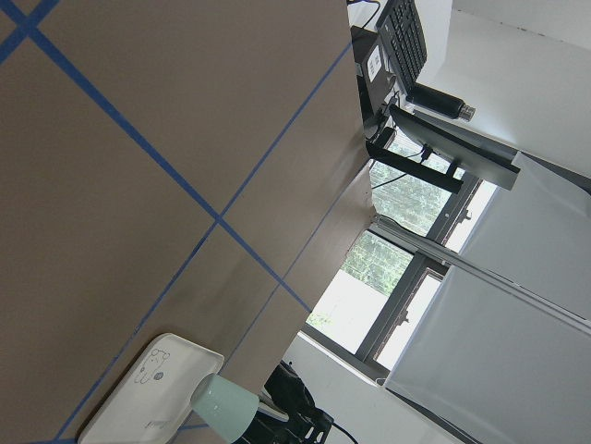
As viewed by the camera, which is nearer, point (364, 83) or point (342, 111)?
point (342, 111)

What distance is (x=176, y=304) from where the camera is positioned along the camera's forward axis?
0.704 meters

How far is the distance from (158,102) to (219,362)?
64.2 cm

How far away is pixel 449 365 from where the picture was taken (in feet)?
7.913

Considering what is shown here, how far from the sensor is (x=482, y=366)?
2370 millimetres

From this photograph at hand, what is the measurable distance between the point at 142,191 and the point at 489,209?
8.637 feet

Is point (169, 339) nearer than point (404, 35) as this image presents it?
Yes

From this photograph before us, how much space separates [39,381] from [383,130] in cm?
119.3

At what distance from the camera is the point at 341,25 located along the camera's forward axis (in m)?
0.711

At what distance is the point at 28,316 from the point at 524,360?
249.9 cm

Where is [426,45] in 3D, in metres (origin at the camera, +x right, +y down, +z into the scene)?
(0.431, -0.587, 1.414)

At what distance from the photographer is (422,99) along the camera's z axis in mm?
1460

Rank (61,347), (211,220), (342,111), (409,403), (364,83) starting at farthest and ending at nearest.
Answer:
(409,403) > (364,83) > (342,111) > (211,220) > (61,347)

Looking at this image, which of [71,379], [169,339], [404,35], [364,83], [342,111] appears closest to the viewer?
[71,379]

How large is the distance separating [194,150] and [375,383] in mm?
2217

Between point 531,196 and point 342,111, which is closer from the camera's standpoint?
point 342,111

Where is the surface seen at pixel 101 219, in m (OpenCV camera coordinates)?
(-0.221, -0.005, 0.487)

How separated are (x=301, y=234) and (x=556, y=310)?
0.795m

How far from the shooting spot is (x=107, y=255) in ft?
1.716

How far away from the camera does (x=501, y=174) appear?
1.005 metres

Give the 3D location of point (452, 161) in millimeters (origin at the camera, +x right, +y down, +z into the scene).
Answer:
(421, -167, 1146)

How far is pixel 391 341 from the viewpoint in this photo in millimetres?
2685

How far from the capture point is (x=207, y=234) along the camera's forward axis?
0.679m
